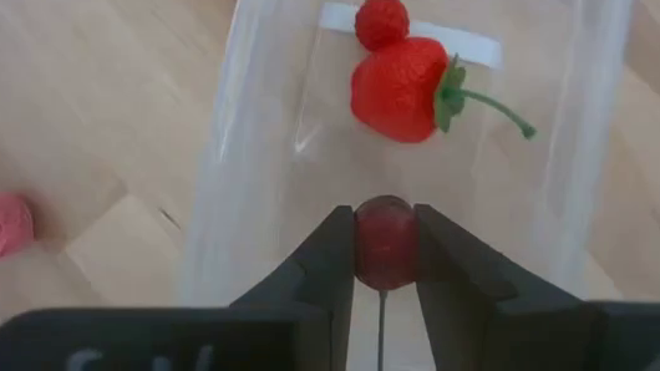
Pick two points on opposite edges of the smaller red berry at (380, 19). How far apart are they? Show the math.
Actual span ≈ 2.2 cm
Edge pixels: (354, 31), (405, 9)
Span in the image = √((405 − 354)² + (31 − 9)²) = 56 px
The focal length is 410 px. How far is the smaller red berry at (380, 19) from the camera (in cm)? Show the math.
Depth = focal length × actual span ÷ span in the image = 410 × 2.2 ÷ 56 = 16.1 cm
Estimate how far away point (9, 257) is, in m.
0.181
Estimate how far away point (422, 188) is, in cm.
18.3
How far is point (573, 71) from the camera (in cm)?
18.4
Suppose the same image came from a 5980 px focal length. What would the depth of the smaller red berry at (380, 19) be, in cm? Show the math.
Depth = focal length × actual span ÷ span in the image = 5980 × 2.2 ÷ 56 = 234.9 cm
